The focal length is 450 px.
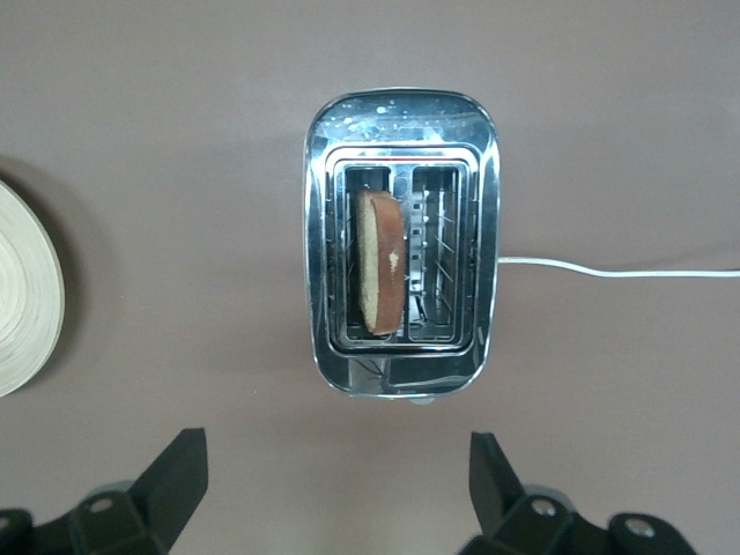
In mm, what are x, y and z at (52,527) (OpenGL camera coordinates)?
(-75, -58, -103)

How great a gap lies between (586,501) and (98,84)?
2.634 ft

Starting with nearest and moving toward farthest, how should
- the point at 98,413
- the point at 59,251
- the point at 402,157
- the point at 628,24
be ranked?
1. the point at 402,157
2. the point at 628,24
3. the point at 59,251
4. the point at 98,413

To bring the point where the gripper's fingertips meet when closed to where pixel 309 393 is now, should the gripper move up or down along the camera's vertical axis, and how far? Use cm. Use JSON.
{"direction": "down", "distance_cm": 8.7}

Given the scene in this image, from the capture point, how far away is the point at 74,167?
0.52 m

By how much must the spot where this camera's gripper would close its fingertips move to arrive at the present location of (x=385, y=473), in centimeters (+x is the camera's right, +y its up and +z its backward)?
(2.8, -20.0, -43.4)

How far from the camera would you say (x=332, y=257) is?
35.7 centimetres

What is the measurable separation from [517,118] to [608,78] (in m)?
0.11

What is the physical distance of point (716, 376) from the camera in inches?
22.27

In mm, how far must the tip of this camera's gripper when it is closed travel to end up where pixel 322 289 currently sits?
206

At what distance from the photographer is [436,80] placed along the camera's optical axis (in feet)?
1.64

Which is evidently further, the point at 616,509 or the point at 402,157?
the point at 616,509

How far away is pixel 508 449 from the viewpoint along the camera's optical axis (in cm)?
58.9

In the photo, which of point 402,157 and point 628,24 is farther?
point 628,24

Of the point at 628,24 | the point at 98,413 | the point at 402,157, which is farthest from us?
the point at 98,413

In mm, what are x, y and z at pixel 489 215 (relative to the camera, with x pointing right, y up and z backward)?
(91, 50, -349)

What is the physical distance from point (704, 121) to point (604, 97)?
0.12 m

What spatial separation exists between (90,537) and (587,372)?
581mm

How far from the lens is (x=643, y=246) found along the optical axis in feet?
1.75

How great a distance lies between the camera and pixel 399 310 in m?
0.31

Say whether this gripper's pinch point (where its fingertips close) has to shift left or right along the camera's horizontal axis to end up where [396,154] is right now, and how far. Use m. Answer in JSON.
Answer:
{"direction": "right", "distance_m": 0.028}

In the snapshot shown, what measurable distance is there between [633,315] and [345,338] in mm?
389

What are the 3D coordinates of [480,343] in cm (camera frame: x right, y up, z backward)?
(9.0, -5.4, -37.4)

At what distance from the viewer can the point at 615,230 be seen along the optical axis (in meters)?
0.53

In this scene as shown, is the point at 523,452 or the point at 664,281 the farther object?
the point at 523,452

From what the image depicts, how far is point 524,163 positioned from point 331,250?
0.935ft

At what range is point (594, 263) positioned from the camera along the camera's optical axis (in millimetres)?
538
